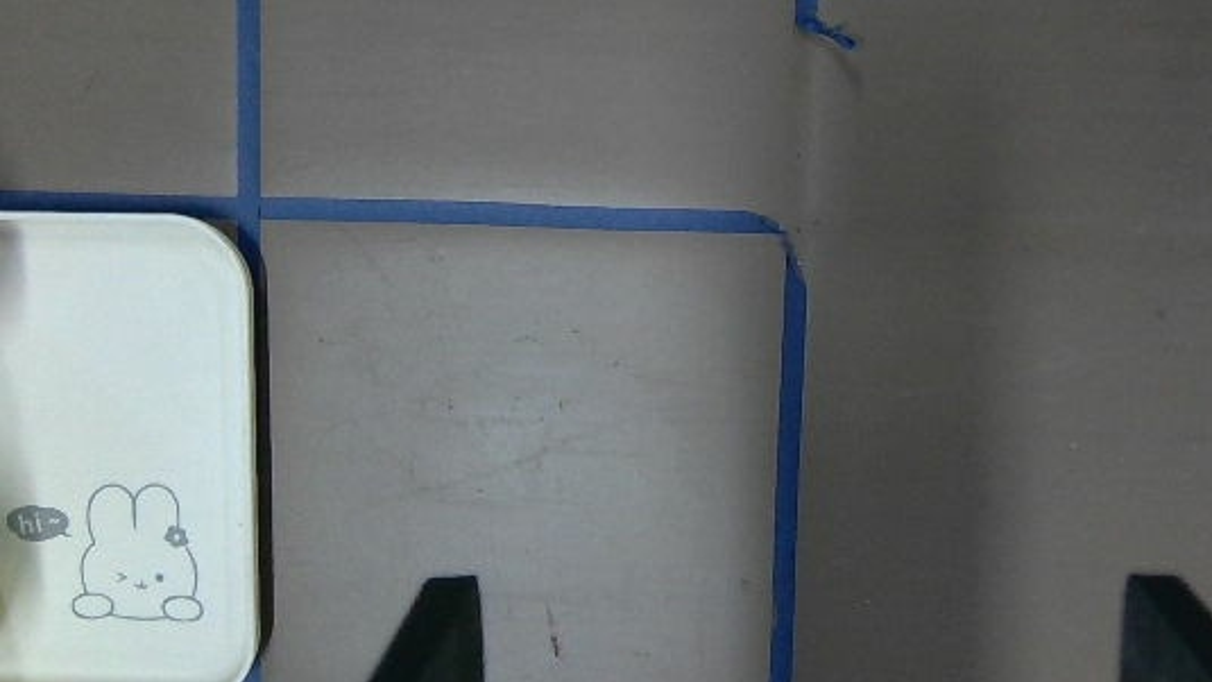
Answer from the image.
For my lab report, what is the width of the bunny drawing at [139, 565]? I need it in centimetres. about 4.8 centimetres
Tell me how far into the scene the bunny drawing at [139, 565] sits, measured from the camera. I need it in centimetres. about 47.3 centimetres
